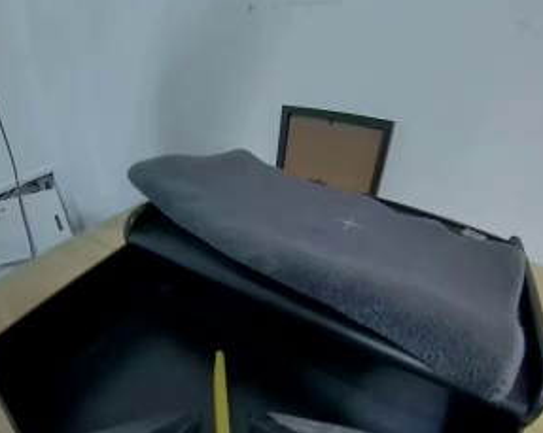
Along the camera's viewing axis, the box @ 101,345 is sixteen centimetres out.
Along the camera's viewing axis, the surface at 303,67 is thirty-six centimetres out.
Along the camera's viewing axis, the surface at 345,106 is thirty-five centimetres out.
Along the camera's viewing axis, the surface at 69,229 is sixty-seven centimetres out.
